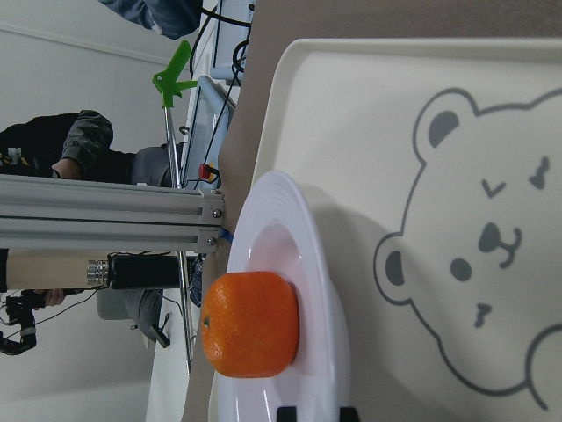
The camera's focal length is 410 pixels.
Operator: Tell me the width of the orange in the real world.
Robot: Around 5.6 centimetres, I'd say.
